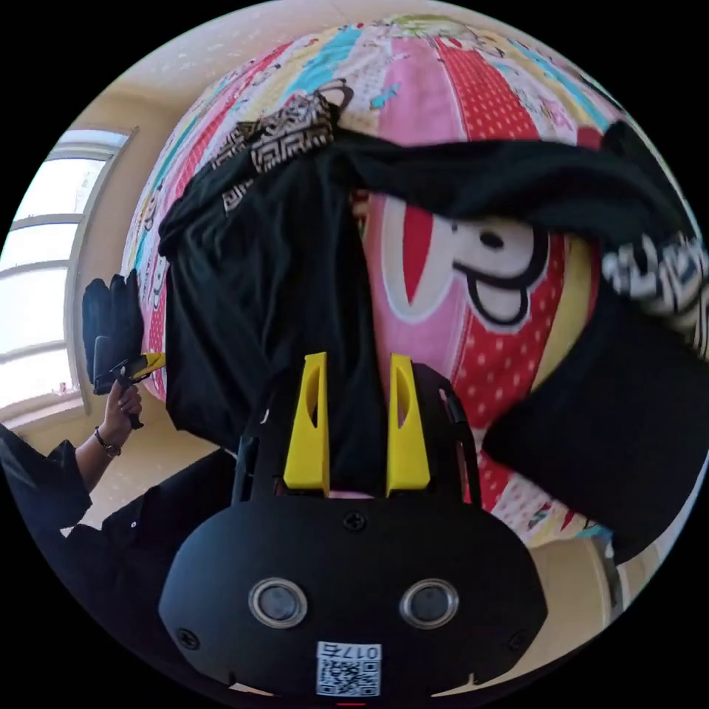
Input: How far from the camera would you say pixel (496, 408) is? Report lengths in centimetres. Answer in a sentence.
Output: The estimated depth of pixel (496, 408) from the camera is 15.4 centimetres.
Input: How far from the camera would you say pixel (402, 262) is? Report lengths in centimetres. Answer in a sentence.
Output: The estimated depth of pixel (402, 262) from the camera is 17.0 centimetres.
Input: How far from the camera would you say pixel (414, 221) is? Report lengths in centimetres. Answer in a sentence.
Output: The estimated depth of pixel (414, 221) from the camera is 16.1 centimetres.
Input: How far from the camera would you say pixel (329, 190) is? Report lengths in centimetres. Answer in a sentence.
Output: The estimated depth of pixel (329, 190) from the camera is 17.9 centimetres.
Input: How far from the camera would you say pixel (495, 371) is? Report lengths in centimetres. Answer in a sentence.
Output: The estimated depth of pixel (495, 371) from the camera is 15.3 centimetres.
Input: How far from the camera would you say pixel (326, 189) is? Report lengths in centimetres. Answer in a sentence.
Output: The estimated depth of pixel (326, 189) from the camera is 17.9 centimetres.
